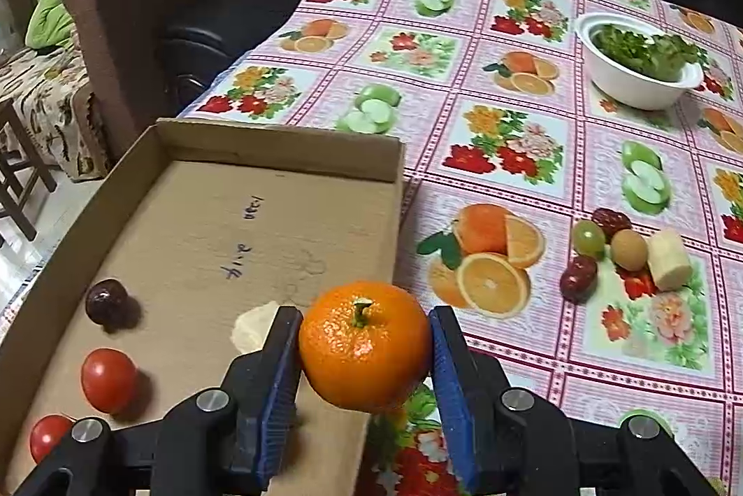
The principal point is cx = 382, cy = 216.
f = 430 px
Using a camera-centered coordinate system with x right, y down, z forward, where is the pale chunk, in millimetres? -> (-53, 58, 201)
